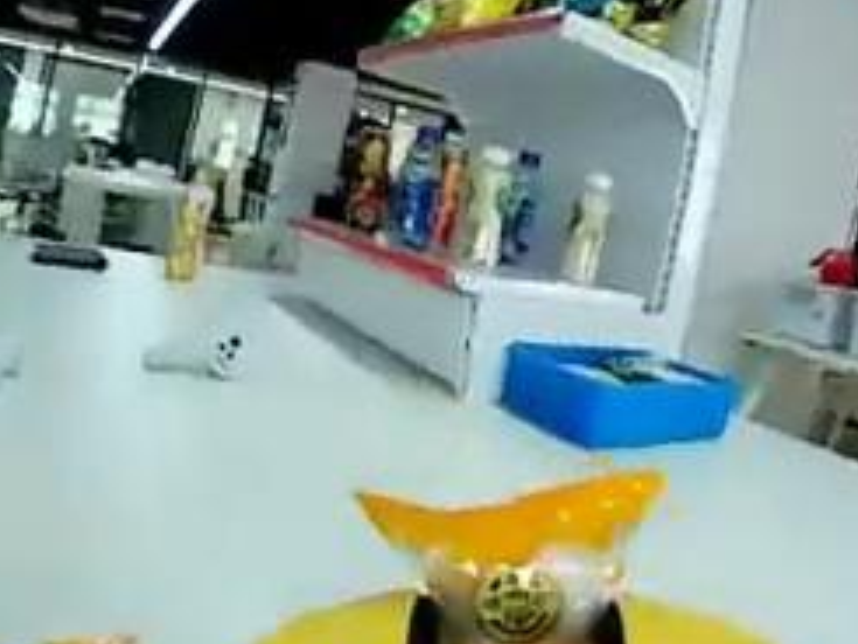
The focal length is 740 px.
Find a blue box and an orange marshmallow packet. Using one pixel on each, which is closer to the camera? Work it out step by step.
Blue box: pixel (611, 393), depth ≈ 83.5 cm
Orange marshmallow packet: pixel (506, 614), depth ≈ 10.3 cm
Comparison: 10.3 < 83.5
Closer: orange marshmallow packet
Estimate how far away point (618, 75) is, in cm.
107.8
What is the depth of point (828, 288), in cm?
255.2
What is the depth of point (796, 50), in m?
3.015
